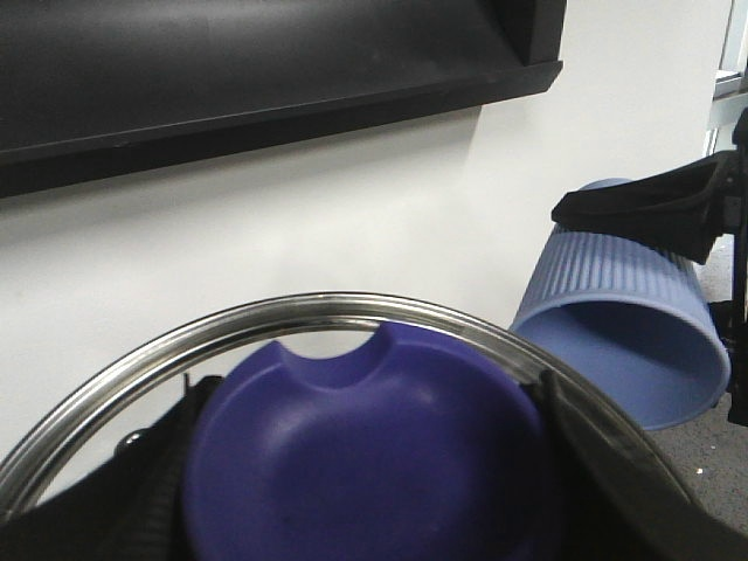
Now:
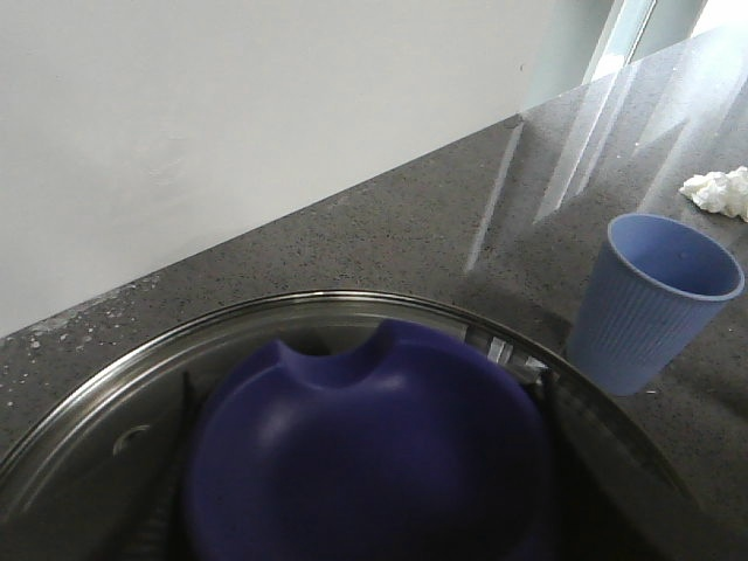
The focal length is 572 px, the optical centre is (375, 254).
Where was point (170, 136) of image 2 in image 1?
hidden
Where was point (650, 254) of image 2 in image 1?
out of view
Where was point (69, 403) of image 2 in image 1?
moved
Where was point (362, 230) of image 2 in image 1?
hidden
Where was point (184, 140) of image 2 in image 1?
hidden
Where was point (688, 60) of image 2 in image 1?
out of view
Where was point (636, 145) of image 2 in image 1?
out of view
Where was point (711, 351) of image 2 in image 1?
out of view
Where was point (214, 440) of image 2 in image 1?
on the gripper
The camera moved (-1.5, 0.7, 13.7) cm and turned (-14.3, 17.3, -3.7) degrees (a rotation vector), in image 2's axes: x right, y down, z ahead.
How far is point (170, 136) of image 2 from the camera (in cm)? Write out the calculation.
Match in image 1: hidden, so can't triangulate
Estimated depth ≈ 37.0 cm
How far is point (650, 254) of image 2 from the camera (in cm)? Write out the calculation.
Match in image 1: out of view, so can't triangulate
Estimated depth ≈ 38.5 cm
